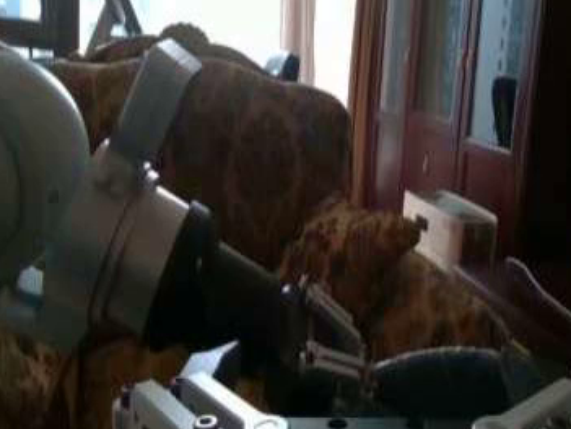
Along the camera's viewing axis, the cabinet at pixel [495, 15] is 2.4 m out.
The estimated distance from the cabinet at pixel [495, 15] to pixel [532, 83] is 0.4 m.
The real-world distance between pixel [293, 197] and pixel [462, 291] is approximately 0.6 m.
